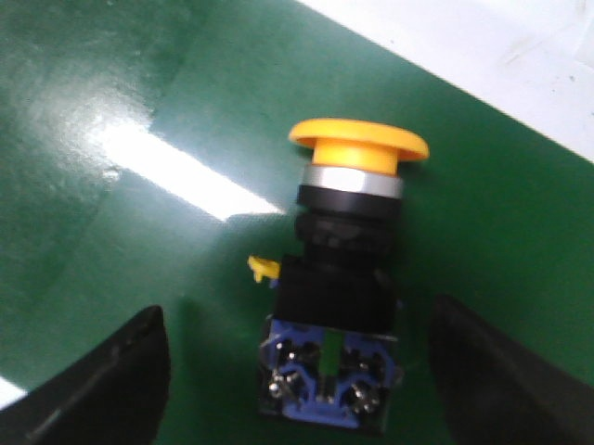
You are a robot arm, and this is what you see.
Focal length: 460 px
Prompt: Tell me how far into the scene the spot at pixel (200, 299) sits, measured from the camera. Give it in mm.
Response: 146 mm

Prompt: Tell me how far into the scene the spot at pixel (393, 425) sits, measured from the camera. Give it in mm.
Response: 145 mm

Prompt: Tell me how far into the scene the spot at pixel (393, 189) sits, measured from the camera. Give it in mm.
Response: 118 mm

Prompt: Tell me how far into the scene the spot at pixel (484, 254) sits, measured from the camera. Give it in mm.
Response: 149 mm

